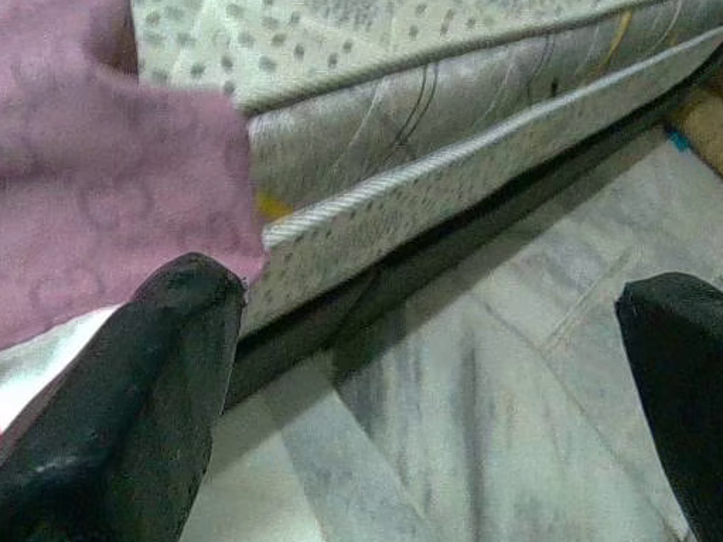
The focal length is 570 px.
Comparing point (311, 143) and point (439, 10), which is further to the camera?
point (439, 10)

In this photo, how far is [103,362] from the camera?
2.59 inches

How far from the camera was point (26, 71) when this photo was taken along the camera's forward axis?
130 mm

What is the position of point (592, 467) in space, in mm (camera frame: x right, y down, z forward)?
(322, 274, 794)

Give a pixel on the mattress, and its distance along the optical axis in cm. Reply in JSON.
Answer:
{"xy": [469, 85], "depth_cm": 37.9}

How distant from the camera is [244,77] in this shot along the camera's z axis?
27.0 centimetres

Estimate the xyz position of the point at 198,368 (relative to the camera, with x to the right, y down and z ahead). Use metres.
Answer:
(-0.023, 0.014, 0.082)

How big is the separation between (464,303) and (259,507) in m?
0.42

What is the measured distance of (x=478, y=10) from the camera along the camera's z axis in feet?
1.29

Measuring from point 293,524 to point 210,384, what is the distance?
0.59 meters

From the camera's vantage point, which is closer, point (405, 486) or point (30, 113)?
point (30, 113)

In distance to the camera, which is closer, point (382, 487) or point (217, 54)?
point (217, 54)

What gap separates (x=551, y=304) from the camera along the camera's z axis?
925 millimetres

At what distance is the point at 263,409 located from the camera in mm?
677

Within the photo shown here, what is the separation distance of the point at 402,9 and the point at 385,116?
0.270 feet

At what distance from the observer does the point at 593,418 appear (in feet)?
2.75

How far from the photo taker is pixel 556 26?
1.460ft

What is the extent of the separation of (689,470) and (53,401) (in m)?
0.08
